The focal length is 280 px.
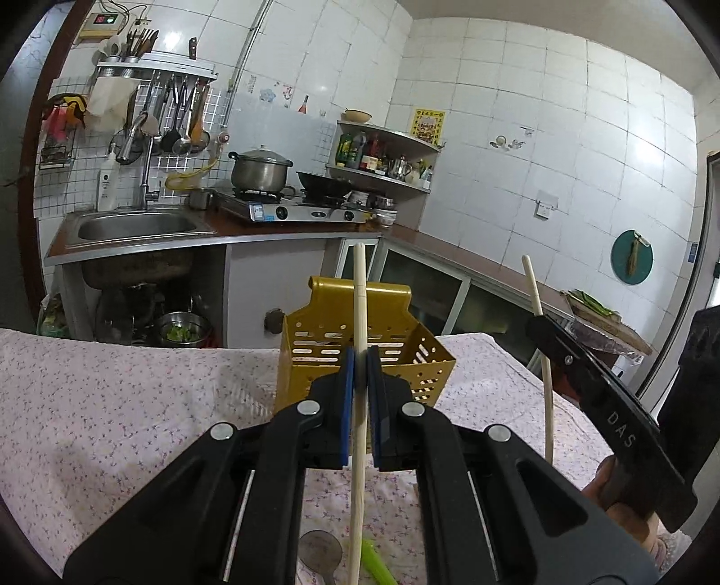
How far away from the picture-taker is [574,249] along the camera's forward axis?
1362 millimetres

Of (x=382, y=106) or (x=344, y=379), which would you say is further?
(x=382, y=106)

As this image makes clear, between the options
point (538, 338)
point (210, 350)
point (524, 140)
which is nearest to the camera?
point (538, 338)

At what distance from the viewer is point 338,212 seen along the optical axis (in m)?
1.311

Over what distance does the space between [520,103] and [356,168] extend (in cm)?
128.2

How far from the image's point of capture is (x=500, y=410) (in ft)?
1.196

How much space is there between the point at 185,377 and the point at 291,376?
19.5 cm

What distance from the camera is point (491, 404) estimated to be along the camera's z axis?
378 millimetres

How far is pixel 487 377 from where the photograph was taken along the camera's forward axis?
444 mm

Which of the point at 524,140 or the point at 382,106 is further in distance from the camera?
the point at 382,106

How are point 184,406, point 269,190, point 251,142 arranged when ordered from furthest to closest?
point 251,142, point 269,190, point 184,406

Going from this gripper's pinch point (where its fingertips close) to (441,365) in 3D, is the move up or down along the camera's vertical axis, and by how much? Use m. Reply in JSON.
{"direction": "down", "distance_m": 0.036}

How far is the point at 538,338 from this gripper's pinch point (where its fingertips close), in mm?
112

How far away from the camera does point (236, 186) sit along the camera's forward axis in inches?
40.27

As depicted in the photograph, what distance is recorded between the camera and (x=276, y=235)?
0.964 meters

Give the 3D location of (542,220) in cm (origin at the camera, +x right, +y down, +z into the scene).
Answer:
(117.1, -42.4, 146.3)

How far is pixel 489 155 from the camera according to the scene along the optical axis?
1.590m

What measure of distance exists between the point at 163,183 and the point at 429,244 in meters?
1.473

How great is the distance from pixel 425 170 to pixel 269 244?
4.224 ft

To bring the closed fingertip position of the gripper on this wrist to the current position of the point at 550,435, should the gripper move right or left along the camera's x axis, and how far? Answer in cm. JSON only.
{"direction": "right", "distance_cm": 12.2}

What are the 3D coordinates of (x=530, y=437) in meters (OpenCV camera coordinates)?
(0.254, 0.223, 0.310)

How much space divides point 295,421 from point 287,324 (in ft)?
0.600

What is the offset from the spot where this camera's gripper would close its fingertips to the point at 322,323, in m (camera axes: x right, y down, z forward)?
(-0.036, 0.001, 0.137)

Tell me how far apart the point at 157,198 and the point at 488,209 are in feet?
6.181

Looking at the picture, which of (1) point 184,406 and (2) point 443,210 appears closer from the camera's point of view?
(1) point 184,406

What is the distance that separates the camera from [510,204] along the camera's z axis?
5.185 feet

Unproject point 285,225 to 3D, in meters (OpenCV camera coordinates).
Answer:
(-0.297, -0.246, 1.071)
